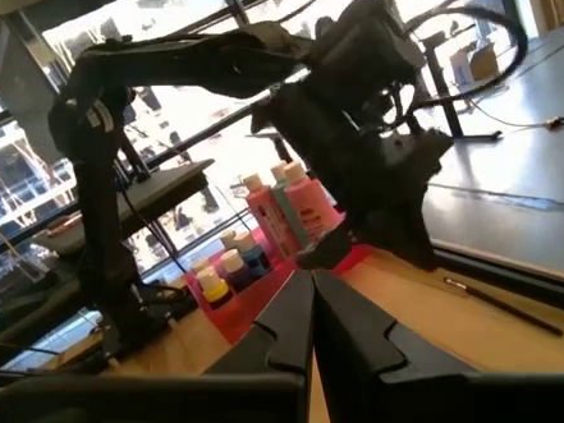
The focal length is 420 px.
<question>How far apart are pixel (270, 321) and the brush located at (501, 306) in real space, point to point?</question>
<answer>393mm.</answer>
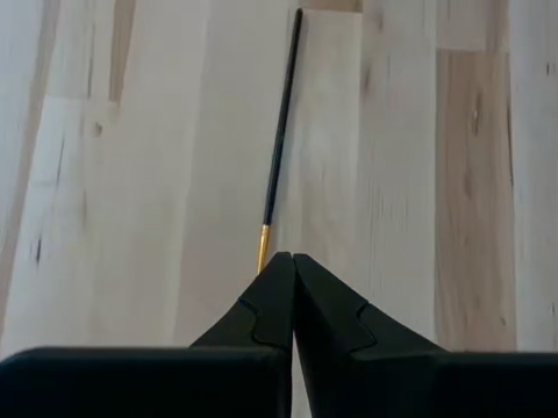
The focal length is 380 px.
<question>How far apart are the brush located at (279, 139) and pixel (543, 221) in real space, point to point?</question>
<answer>153mm.</answer>
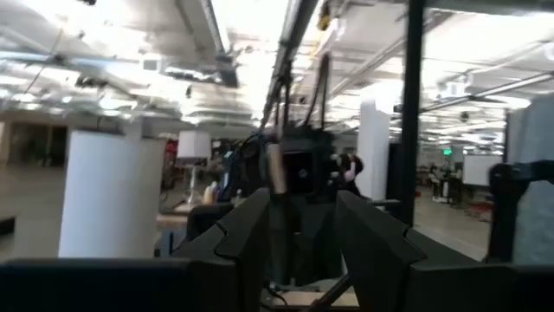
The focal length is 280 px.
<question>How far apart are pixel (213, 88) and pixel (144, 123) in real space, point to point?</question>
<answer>1444mm.</answer>
